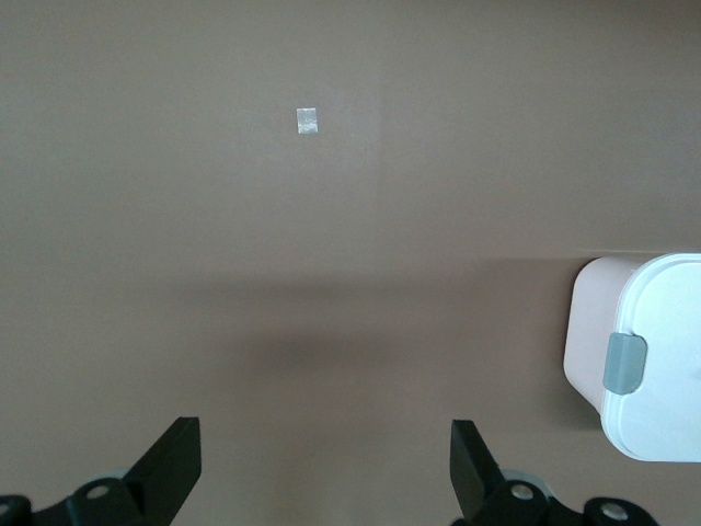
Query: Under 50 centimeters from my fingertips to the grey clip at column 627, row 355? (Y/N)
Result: Y.
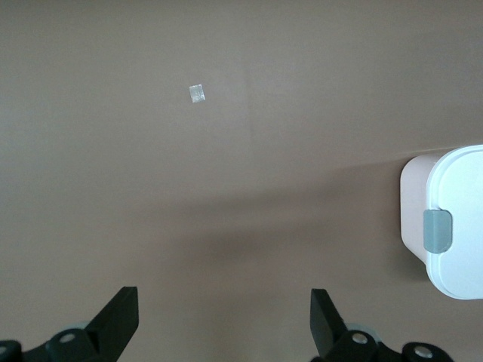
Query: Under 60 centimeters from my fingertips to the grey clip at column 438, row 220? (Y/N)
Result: Y.
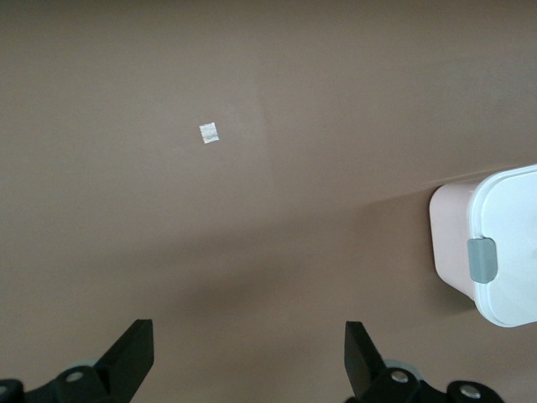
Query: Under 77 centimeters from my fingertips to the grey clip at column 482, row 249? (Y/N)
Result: Y.
